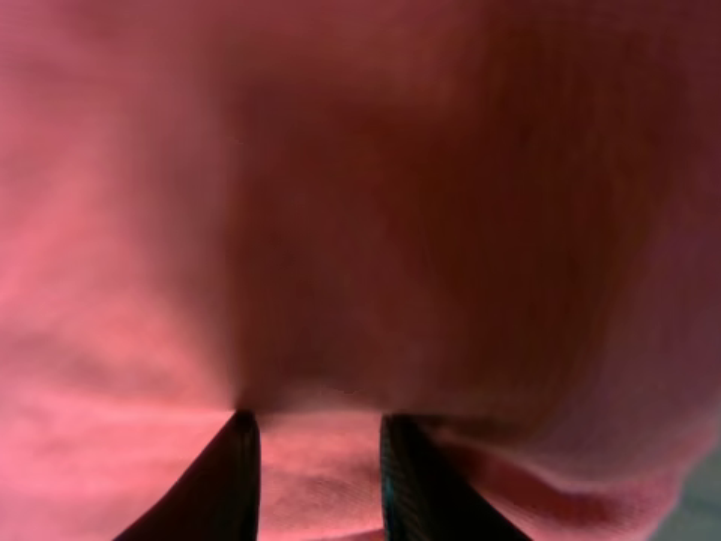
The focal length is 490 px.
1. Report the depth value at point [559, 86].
Around 75mm
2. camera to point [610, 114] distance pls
Around 77mm
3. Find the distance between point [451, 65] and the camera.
Around 73mm
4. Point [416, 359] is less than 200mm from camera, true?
Yes
